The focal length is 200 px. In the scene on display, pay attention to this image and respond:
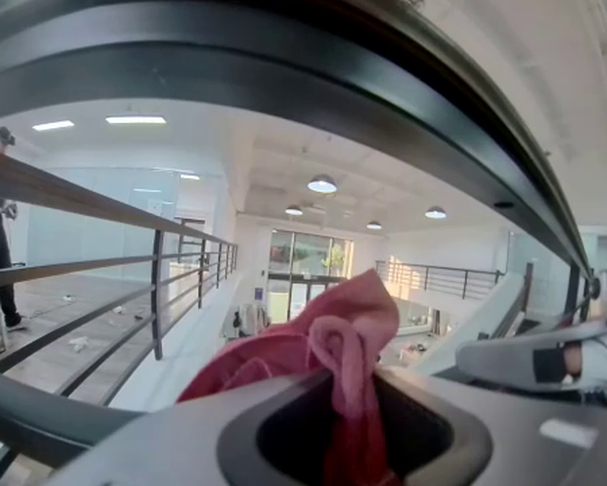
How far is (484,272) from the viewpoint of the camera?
374.3 centimetres

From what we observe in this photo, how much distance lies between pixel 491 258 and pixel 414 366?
4213mm

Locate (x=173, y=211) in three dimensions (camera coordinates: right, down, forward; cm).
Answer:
(-257.0, -65.4, 378.2)

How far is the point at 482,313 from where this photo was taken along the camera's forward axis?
2.174 metres

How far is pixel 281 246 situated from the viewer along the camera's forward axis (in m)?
7.451

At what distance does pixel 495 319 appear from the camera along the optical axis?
2246 millimetres

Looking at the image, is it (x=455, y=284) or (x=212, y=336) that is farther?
(x=455, y=284)

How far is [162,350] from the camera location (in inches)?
44.79

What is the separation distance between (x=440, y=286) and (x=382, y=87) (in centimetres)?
633.2

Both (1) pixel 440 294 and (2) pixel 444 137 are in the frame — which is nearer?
(2) pixel 444 137

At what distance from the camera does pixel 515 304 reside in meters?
2.467

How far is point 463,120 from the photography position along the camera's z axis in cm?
10.1

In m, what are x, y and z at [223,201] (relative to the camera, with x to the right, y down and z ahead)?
(-1.682, -0.867, 4.206)

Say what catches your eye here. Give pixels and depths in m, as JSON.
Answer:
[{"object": "cloth", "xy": [340, 371], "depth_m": 0.090}]

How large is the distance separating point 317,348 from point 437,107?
0.562ft

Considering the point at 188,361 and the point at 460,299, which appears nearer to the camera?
the point at 188,361

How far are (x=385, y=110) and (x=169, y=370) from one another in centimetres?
144.5

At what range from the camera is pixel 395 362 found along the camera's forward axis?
5.548 metres
